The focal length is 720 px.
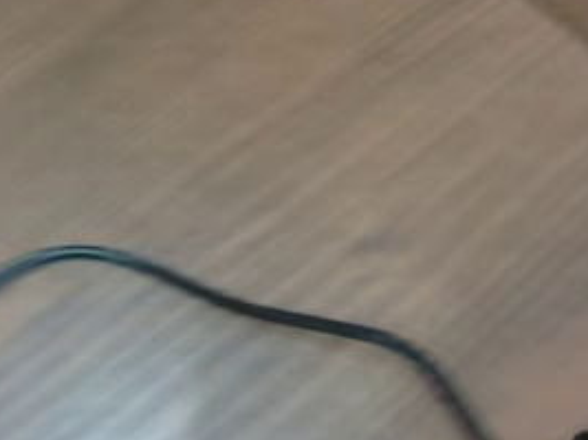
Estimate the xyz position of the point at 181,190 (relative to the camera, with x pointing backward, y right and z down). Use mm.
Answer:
(-259, -41, -11)

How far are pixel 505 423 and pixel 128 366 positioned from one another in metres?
0.120

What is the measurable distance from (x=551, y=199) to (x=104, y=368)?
0.535 feet

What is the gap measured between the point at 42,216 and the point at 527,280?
6.70 inches

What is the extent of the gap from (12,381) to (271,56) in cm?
15.4

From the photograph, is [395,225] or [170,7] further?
[170,7]

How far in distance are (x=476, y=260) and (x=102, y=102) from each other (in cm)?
15.0

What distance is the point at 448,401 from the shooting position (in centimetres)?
23.1

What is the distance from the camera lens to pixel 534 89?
272mm

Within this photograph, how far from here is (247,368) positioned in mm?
235

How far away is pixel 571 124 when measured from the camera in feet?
0.876

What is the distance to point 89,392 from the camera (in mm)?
232

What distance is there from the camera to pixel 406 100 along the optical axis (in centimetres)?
27.2

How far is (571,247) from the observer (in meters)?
0.249

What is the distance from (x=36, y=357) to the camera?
236mm

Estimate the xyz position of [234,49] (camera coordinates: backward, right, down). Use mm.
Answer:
(-282, -24, -68)

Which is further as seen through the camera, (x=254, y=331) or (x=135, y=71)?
(x=135, y=71)

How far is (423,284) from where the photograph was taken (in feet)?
0.804

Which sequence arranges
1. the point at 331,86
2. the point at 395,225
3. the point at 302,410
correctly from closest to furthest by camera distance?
the point at 302,410
the point at 395,225
the point at 331,86

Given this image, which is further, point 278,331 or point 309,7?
point 309,7

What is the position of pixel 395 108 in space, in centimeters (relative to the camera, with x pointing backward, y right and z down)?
(-27.0, 3.7, -4.1)

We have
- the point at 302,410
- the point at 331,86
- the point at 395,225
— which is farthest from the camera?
the point at 331,86

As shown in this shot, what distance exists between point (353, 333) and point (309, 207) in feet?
0.154
